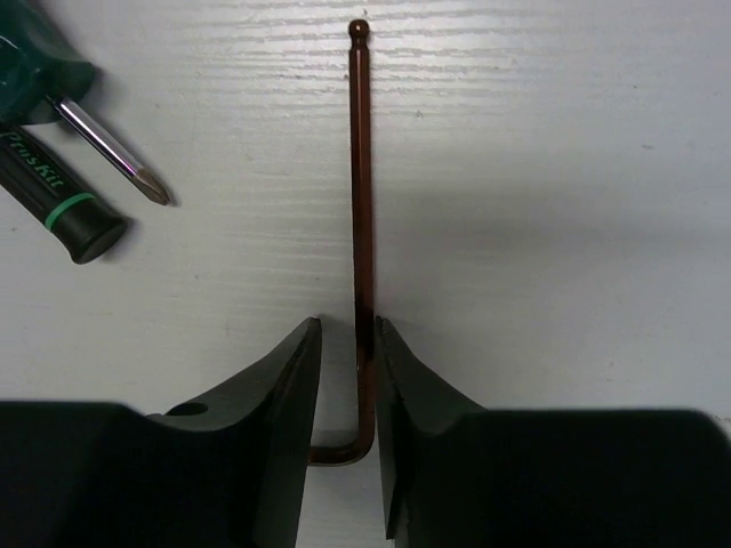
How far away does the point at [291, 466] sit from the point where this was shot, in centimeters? It's about 10.2 cm away.
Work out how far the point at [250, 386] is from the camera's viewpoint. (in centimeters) Depth: 8.9 cm.
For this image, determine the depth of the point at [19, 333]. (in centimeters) It's about 16.2 cm away.
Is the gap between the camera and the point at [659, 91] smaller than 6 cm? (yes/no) No.
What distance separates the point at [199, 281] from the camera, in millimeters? 150 mm from the camera.
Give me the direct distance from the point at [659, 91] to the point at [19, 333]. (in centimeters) Around 22.4 cm.
